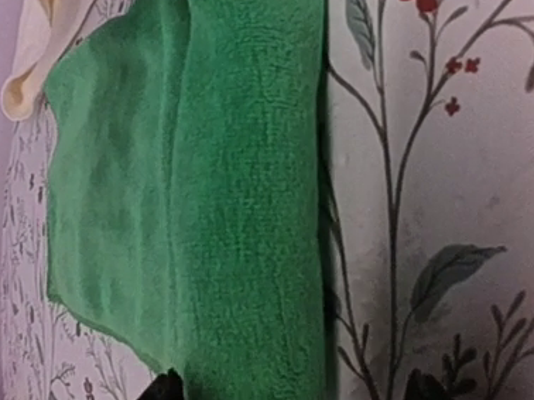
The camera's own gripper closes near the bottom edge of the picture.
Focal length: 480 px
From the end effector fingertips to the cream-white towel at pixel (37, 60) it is 0.400 meters.
